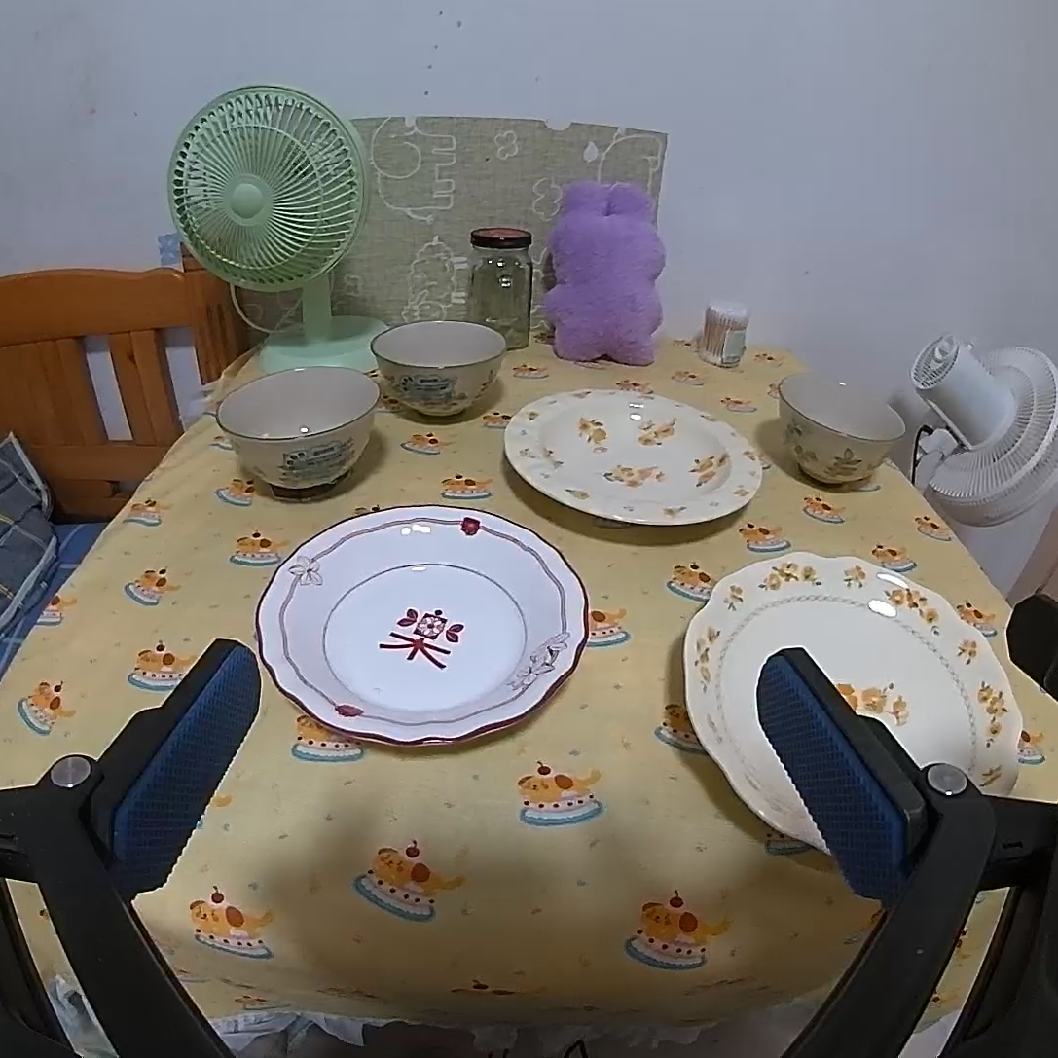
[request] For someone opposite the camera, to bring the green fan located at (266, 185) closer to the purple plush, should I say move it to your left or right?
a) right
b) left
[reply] b
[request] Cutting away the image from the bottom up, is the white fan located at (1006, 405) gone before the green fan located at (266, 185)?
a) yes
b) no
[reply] a
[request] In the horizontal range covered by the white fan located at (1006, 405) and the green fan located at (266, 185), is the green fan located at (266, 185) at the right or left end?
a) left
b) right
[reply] a
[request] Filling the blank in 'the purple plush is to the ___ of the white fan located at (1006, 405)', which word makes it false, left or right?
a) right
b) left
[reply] a
